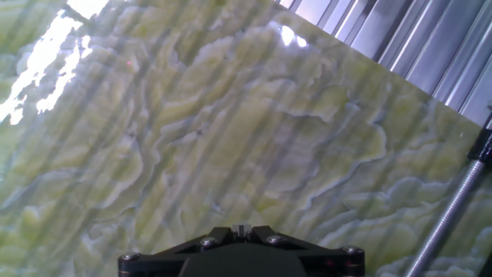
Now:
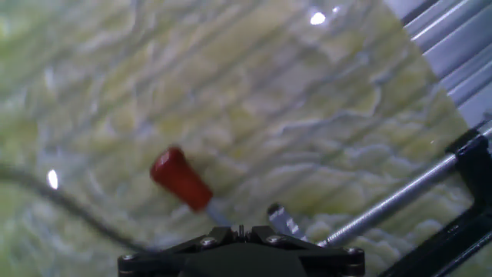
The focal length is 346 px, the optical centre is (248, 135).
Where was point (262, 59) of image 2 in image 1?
[264, 146]
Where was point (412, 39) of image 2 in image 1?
[390, 70]
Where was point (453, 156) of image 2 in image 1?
[478, 162]
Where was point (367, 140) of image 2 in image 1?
[391, 178]
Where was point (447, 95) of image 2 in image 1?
[446, 105]
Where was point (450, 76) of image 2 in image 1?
[441, 88]
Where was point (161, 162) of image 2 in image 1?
out of view
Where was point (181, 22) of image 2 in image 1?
[180, 146]
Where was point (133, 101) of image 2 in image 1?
[165, 233]
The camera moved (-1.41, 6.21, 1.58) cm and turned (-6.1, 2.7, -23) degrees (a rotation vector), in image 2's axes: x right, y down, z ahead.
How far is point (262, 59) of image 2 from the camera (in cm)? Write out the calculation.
In image 1: (264, 146)
Lens distortion: small
With the camera's turn undone = (264, 146) rotated by (6.1, -2.7, 23) degrees = (250, 112)
Parallax in y = 112 - 59 = 53 px
Pixels from centre = 112 - 135 = -23 px
Depth = (focal length × move down - pixels from centre × move ahead) / parallax = (346 × 6.21 - (-23) × 1.58) / 53 = (2148.66 - (-36.34)) / 53 = 2185 / 53 = 41.2 cm
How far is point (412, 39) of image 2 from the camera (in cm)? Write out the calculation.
In image 1: (390, 70)
Lens distortion: small
With the camera's turn undone = (390, 70) rotated by (6.1, -2.7, 23) degrees = (395, 92)
Parallax in y = 92 - 39 = 53 px
Pixels from centre = 92 - 135 = -43 px
Depth = (focal length × move down - pixels from centre × move ahead) / parallax = (346 × 6.21 - (-43) × 1.58) / 53 = (2148.66 - (-67.94)) / 53 = 2216.6 / 53 = 41.8 cm
